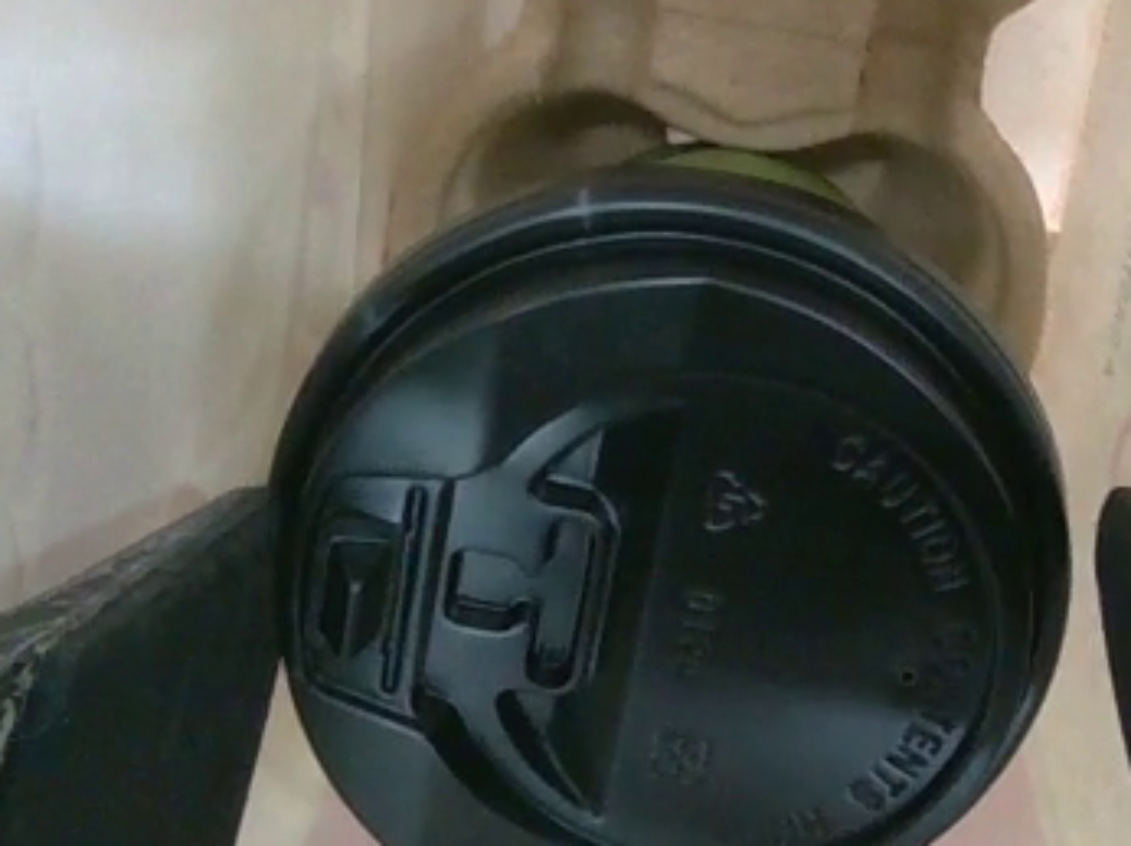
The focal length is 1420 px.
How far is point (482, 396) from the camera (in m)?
0.127
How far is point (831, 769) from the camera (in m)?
0.134
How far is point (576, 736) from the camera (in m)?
0.135
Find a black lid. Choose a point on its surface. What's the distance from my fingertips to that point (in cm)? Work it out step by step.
Where the fingertips would meet: at (692, 521), depth: about 14.9 cm
Black lid: at (665, 462), depth: about 12.8 cm
Ahead = object depth - fingertip depth = 12.8 - 14.9 = -2.1 cm
Right of the fingertips: about -0.2 cm
Down from the fingertips: about -0.8 cm
Distance = sqrt(ahead^2 + right^2 + down^2) = sqrt((-2.1)^2 + (-0.2)^2 + (-0.8)^2) = 2.3 cm
